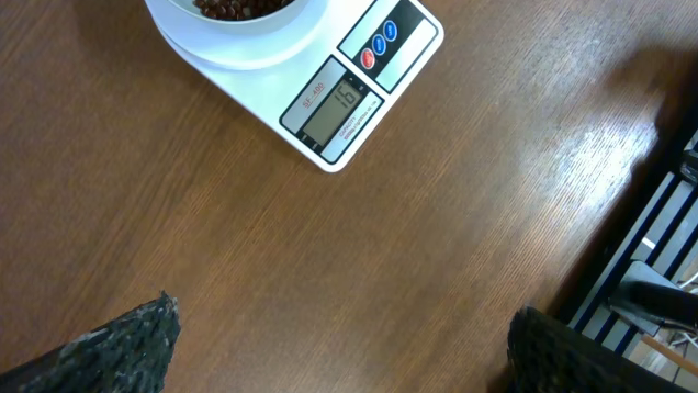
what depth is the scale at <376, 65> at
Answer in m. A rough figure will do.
0.28 meters

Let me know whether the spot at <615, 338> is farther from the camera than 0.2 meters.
Yes

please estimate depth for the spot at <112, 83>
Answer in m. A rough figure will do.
0.29 meters

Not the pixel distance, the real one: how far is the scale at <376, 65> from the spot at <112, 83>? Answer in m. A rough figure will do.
0.22 meters

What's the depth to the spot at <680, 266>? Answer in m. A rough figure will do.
0.30 meters

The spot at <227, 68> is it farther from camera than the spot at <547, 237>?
No

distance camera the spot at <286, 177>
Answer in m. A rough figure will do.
0.30 meters

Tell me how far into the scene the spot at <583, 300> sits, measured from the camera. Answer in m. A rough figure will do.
0.30 meters

